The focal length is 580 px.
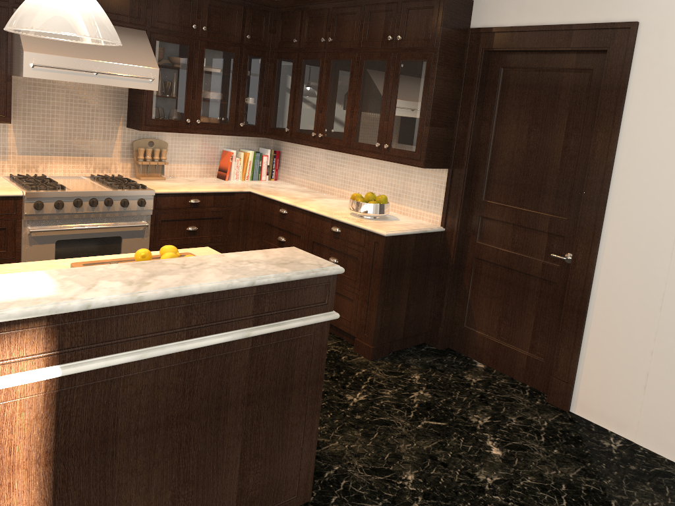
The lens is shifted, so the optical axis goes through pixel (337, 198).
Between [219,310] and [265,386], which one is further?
[265,386]

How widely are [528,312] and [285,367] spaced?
7.43 feet

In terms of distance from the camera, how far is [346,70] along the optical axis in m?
4.62

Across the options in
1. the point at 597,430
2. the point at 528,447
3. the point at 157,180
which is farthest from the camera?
the point at 157,180

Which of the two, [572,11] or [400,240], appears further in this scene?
[400,240]

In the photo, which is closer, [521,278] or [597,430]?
[597,430]

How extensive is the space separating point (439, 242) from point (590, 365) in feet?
4.27

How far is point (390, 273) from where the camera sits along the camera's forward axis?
157 inches

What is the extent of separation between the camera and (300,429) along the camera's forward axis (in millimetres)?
2281

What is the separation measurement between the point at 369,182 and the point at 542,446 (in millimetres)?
2413

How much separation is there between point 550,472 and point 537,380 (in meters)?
0.96

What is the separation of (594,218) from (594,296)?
0.47 meters

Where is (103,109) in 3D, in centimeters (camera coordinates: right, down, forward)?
(-192, -73, 478)

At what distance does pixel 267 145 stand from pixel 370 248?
228 cm

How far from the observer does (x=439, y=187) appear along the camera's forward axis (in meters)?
4.31

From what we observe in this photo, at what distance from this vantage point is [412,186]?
4.50 meters

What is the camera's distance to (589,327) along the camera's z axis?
11.4 ft

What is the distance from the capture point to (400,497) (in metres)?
2.61

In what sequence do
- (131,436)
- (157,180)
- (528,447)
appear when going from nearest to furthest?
(131,436) → (528,447) → (157,180)

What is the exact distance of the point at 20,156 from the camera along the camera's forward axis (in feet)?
14.6

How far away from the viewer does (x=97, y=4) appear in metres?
1.71

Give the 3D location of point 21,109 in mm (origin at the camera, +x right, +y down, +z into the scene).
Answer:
(-2386, -667, 4393)

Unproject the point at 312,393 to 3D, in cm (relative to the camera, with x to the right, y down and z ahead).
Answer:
(-10, 76, 228)
